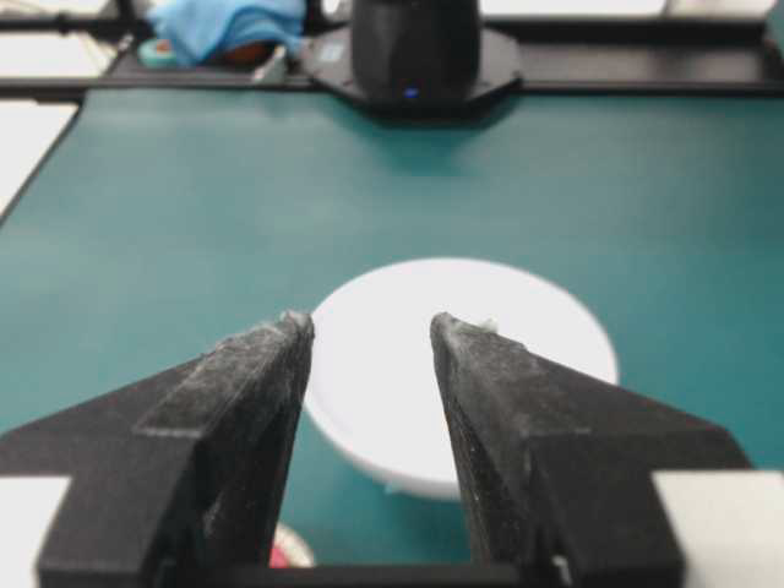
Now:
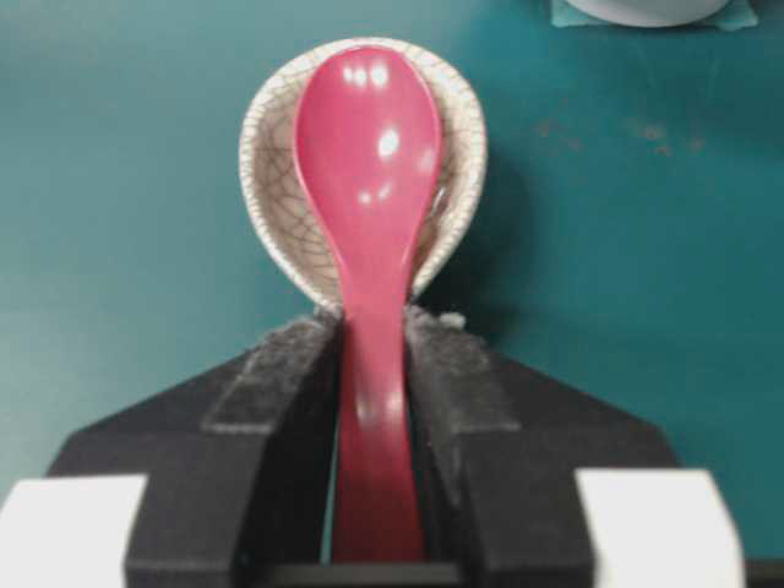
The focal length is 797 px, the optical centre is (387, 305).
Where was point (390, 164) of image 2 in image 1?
out of view
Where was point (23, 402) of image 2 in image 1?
out of view
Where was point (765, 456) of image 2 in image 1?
out of view
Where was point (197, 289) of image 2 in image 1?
out of view
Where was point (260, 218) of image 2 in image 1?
out of view
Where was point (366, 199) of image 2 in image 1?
out of view
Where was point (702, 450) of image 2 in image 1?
out of view
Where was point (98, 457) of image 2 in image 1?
on the gripper
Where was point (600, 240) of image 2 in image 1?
out of view
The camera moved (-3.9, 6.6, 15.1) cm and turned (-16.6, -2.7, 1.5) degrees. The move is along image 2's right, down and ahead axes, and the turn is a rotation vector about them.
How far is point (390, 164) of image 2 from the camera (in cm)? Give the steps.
Same point in image 1: out of view, so can't triangulate
Depth ~ 19.0 cm
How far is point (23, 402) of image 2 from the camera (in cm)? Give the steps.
Same point in image 1: out of view, so can't triangulate
Depth ~ 18.8 cm
